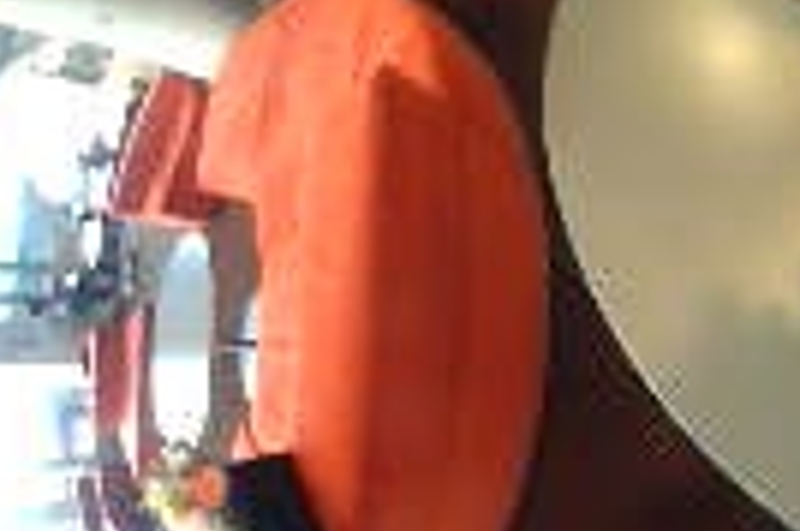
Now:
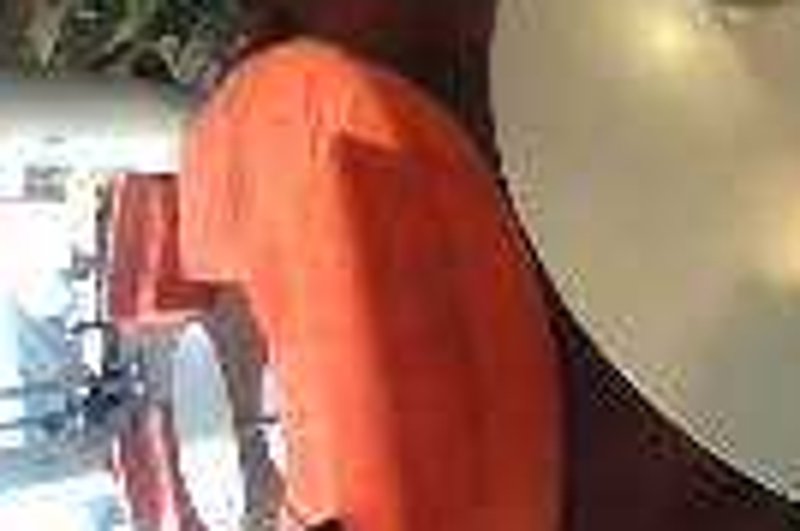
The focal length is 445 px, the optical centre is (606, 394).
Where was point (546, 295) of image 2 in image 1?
[559, 271]
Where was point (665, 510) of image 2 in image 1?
[626, 514]
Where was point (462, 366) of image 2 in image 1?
[453, 326]
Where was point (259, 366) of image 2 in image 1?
[251, 287]
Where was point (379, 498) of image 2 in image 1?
[339, 441]
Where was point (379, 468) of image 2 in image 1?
[346, 411]
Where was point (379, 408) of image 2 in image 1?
[360, 349]
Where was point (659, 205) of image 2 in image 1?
[694, 194]
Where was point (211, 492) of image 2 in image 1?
[175, 402]
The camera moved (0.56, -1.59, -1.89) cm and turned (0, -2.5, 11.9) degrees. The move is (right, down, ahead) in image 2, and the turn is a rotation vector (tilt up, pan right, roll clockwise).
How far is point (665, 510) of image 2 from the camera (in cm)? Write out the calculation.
Same point in image 1: (626, 514)
Lens distortion: small
Without the rotation = (626, 514) rotated by (0, 2.5, -11.9) degrees = (670, 506)
Disparity in x = 670 - 665 = 5 px, too small to triangulate
Estimated depth ≈ 101.2 cm
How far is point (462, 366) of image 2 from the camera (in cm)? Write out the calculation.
Same point in image 1: (453, 326)
Lens distortion: small
Without the rotation = (453, 326) rotated by (0, 2.5, -11.9) degrees = (464, 358)
Disparity in y = 358 - 366 = -8 px, too small to triangulate
Estimated depth ≈ 80.6 cm
